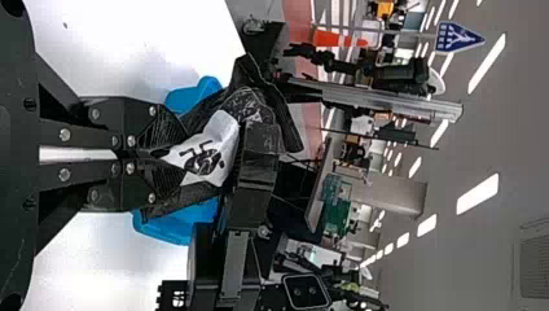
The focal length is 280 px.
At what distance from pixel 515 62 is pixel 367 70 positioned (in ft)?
11.58

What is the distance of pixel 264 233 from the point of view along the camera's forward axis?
10.932 feet

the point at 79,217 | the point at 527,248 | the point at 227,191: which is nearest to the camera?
the point at 227,191

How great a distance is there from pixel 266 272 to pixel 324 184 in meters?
1.31

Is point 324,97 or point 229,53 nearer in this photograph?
point 229,53

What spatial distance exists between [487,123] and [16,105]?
531.7 cm

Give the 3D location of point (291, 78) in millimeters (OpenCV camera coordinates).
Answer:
(126, -557, 2050)

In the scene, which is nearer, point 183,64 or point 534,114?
point 183,64

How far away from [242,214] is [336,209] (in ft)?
10.15

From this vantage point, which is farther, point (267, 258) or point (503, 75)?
point (503, 75)

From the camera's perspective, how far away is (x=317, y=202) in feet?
8.35

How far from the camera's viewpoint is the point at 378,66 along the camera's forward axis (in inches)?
67.55

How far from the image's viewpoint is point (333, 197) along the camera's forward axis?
2.65m

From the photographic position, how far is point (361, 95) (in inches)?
72.89

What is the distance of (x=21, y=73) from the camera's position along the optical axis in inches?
3.59

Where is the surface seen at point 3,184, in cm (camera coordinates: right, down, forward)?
(-8.6, 1.0, 8.8)

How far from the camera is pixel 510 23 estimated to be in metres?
4.27

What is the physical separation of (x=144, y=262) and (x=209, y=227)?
0.29 metres

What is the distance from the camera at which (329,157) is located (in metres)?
2.63

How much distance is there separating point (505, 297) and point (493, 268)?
1.202 ft

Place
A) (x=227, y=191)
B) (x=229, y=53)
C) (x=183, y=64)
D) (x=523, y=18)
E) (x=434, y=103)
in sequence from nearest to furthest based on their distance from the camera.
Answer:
(x=227, y=191)
(x=183, y=64)
(x=229, y=53)
(x=434, y=103)
(x=523, y=18)

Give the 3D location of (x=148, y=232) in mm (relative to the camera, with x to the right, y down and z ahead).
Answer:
(-159, 98, 350)

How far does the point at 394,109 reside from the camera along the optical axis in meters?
1.83
